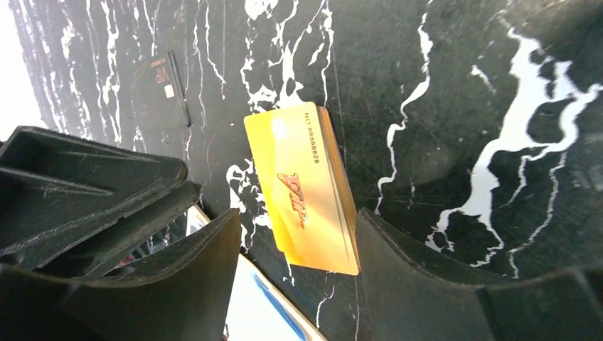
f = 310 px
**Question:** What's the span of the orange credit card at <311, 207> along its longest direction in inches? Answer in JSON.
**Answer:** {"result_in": 3.6}

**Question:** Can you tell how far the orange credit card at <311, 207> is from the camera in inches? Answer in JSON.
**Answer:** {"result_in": 6.4}

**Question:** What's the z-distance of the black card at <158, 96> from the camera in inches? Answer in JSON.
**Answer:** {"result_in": 9.7}

